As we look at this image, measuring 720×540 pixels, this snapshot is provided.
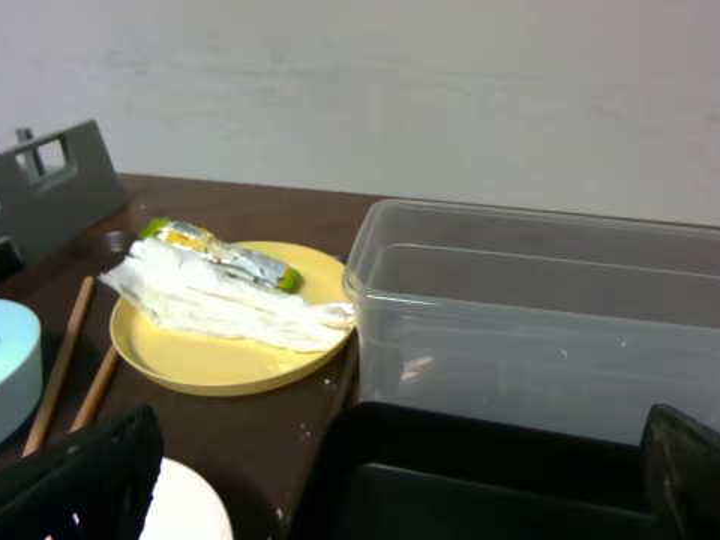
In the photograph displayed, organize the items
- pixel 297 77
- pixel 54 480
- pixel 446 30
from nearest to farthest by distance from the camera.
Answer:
1. pixel 54 480
2. pixel 446 30
3. pixel 297 77

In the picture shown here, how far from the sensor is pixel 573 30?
0.487m

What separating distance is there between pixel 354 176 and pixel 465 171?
13.7 centimetres

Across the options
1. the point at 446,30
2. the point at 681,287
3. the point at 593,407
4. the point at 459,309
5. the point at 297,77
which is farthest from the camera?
the point at 297,77

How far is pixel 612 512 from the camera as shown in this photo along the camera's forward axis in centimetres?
25.3

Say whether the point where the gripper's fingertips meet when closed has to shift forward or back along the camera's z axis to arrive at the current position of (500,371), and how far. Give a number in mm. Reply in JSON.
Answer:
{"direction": "forward", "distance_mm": 173}

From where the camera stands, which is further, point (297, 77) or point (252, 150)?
point (252, 150)

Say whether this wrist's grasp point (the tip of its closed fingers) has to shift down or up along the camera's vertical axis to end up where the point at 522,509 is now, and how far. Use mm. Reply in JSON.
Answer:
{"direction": "down", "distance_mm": 94}

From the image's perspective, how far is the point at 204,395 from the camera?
0.326 m

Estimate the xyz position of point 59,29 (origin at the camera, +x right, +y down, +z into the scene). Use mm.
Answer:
(-348, -280, 586)

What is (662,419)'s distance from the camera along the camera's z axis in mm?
85

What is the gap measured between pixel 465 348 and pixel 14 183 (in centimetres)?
42.1

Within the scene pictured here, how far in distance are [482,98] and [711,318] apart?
1.057 ft

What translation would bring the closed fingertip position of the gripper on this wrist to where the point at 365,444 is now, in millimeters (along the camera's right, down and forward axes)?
(-3, 64, 180)

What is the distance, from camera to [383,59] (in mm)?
536

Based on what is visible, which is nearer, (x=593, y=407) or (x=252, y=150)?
(x=593, y=407)

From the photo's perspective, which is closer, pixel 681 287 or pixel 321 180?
pixel 681 287

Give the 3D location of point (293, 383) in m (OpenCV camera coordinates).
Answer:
(-0.045, 0.077, 0.336)

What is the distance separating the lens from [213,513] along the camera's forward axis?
209 mm

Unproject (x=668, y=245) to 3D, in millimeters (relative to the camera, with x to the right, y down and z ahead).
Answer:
(223, -18, 335)

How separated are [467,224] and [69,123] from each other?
21.86 inches

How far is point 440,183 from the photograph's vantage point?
1.954ft

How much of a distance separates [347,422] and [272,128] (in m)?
0.431

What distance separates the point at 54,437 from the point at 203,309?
0.414 ft

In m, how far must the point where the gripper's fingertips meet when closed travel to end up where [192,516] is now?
0.163

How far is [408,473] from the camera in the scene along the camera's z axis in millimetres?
276

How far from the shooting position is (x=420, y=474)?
0.275 metres
